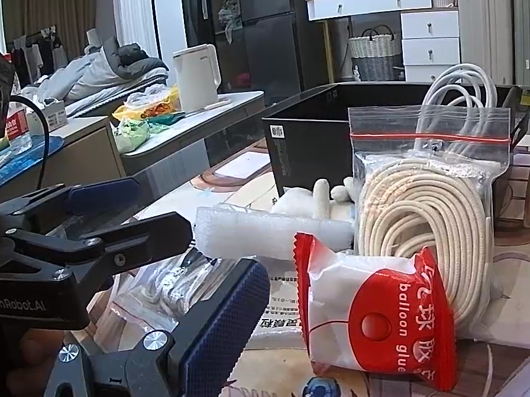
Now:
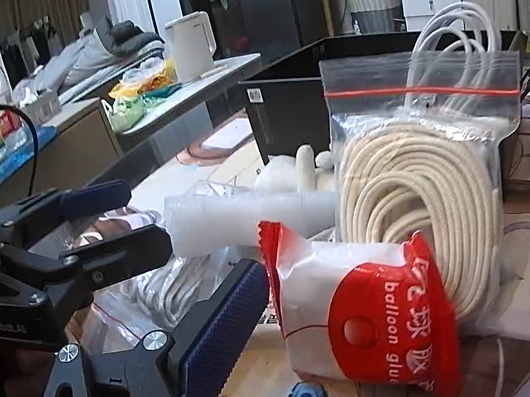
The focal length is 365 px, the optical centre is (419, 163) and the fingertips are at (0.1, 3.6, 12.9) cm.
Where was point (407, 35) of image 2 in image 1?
[411, 86]
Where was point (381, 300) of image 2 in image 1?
[395, 298]
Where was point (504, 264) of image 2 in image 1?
[494, 285]
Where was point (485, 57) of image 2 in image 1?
[483, 111]
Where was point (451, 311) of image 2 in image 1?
[450, 313]
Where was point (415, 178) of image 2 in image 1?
[424, 207]
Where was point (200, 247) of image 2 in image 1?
[230, 253]
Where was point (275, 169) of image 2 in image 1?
[291, 199]
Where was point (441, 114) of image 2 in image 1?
[446, 156]
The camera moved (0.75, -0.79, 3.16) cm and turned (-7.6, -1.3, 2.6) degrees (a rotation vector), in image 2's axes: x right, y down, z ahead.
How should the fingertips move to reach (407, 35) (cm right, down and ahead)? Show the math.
In image 1: (411, 86)
Lens distortion: small
Corrected for the turn = (411, 86) rotated by (7.6, 1.3, -2.6) degrees = (414, 34)
Parallax in x = 414 - 407 = 7 px, too small to triangulate
Depth ≈ 29.0 cm
Right of the camera ≈ -1.0 cm
Down from the camera ≈ -10.7 cm
Offset = (right, down, depth) - fingertips = (-1.0, -10.7, 29.0) - (0.1, 3.6, 12.9) = (-1.1, -14.3, 16.1) cm
Between the fingers? no
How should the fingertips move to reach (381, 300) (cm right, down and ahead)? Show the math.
In image 1: (395, 298)
Lens distortion: small
Corrected for the turn = (395, 298) rotated by (7.6, 1.3, -2.6) degrees = (409, 246)
Parallax in y = 246 - 300 = -54 px
Pixels from centre = 246 - 163 = 83 px
Depth = (focal length × move down - pixels from centre × move ahead) / parallax = (365 × (-0.79) - 83 × 3.16) / (-54) = (-288.35 - 262.28) / (-54) = -550.63 / (-54) = 10.2 cm
Right of the camera ≈ -1.1 cm
Down from the camera ≈ 4.1 cm
Offset = (right, down, depth) - fingertips = (-1.1, 4.1, 10.2) - (0.1, 3.6, 12.9) = (-1.2, 0.5, -2.7) cm
Between the fingers? maybe
